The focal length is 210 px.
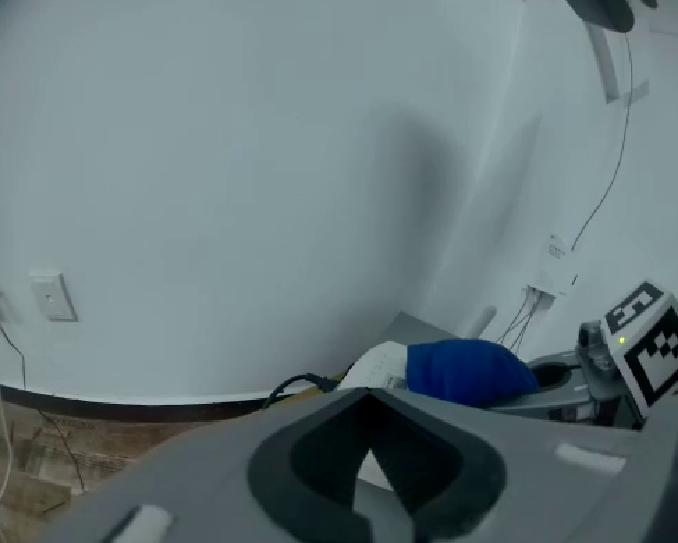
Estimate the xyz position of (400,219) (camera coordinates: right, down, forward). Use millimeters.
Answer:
(119, -104, 396)

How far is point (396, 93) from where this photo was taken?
11.13 inches

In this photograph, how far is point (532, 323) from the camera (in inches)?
25.55

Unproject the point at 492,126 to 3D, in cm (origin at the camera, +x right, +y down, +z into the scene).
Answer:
(34.7, -35.4, 36.4)

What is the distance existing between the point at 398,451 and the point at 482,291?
56.4 cm

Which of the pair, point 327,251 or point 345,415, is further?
point 327,251

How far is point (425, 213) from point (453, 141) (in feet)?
0.54

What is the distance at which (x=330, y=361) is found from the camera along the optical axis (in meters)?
0.50

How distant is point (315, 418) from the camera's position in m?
0.07

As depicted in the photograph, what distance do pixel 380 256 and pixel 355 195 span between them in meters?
0.14

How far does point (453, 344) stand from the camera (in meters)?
0.18

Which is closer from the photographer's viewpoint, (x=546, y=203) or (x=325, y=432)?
(x=325, y=432)

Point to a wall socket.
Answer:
(50, 295)

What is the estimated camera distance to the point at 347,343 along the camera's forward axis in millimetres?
493

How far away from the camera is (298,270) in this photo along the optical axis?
36.7cm

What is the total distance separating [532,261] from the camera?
50.8 cm

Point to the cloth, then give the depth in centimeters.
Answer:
[469,373], 14.5 centimeters

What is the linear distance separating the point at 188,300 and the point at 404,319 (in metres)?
0.40

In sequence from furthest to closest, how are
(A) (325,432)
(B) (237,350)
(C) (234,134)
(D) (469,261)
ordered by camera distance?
(D) (469,261), (B) (237,350), (C) (234,134), (A) (325,432)
